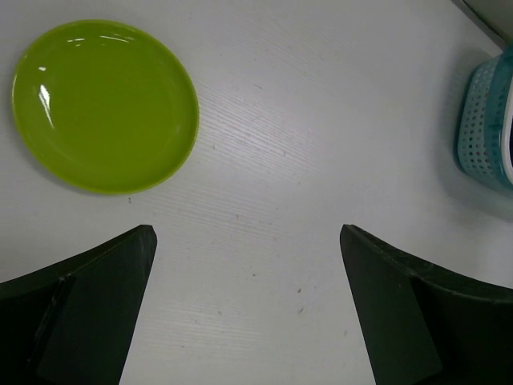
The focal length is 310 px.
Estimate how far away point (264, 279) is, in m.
0.370
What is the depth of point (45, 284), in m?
0.079
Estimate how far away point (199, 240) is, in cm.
33.1
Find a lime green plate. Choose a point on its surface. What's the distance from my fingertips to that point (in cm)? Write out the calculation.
Where the fingertips would meet: at (246, 231), depth: about 14.9 cm
Lime green plate: at (104, 104), depth: about 27.9 cm
Ahead = object depth - fingertip depth = 27.9 - 14.9 = 13.0 cm
Right of the fingertips: about -13.2 cm
Down from the fingertips: about -9.9 cm
Distance = sqrt(ahead^2 + right^2 + down^2) = sqrt(13.0^2 + (-13.2)^2 + (-9.9)^2) = 21.0 cm
